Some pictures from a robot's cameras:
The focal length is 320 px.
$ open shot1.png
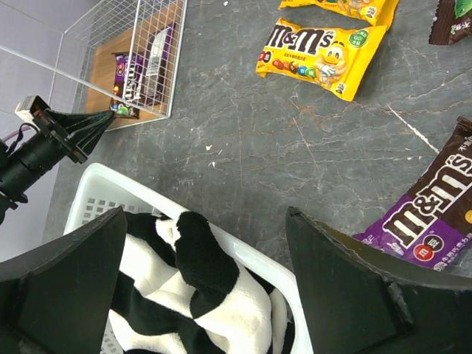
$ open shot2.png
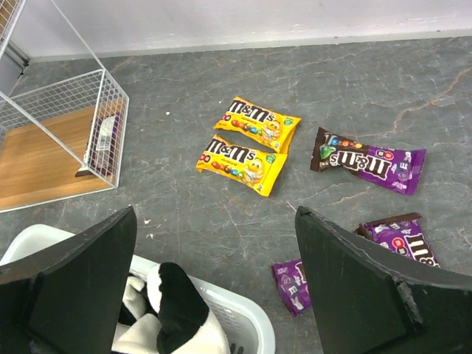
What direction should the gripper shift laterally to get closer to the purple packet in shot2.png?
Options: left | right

right

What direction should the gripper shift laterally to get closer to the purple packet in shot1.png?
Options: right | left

right

